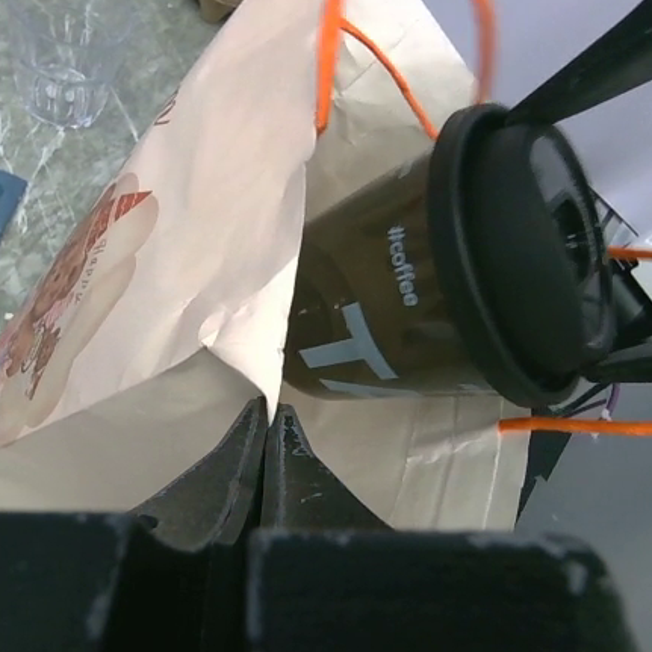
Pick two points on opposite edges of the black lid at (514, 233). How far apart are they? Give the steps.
Real span ~ 8.2 cm
Endpoints: (483, 106), (556, 401)
Span in the image = sqrt((556 - 483)**2 + (401 - 106)**2) = 304 px
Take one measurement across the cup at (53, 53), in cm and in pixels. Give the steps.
Real span ~ 8.9 cm
Endpoints: (12, 53), (124, 53)
Span in the image = 124 - 12 = 112 px
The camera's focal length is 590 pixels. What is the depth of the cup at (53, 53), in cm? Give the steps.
Depth = focal length * real span / span in the image = 590 * 8.9 / 112 = 46.9 cm
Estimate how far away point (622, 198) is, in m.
0.740
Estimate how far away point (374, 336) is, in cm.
17.1
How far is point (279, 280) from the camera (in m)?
0.138
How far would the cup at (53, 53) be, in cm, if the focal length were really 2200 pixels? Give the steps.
Depth = focal length * real span / span in the image = 2200 * 8.9 / 112 = 174.8 cm
